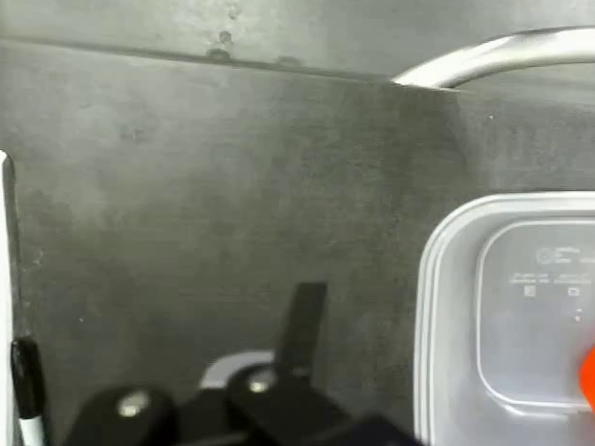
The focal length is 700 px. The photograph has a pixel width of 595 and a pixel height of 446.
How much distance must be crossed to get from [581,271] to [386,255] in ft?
0.36

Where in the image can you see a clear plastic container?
(449, 368)

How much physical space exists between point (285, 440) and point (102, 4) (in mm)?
1323

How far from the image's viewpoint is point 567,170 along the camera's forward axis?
0.36 metres

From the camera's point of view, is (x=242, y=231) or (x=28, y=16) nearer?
(x=242, y=231)

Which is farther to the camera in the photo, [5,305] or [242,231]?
[5,305]

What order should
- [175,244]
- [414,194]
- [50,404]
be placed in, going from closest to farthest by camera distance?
1. [414,194]
2. [175,244]
3. [50,404]

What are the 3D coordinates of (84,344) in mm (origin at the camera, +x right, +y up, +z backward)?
(-127, -74, -445)

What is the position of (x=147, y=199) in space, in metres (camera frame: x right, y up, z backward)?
(-0.084, 0.014, -0.418)

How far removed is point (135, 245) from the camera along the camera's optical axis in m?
0.42

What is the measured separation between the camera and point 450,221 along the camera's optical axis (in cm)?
38.3

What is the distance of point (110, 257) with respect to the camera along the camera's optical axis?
430 mm

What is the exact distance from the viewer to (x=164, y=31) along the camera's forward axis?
50.90 inches

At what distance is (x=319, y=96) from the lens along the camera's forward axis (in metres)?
0.39

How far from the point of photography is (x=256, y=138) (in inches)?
15.62

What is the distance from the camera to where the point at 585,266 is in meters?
0.37

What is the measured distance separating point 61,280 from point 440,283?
0.738 feet

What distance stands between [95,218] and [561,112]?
27.0 centimetres
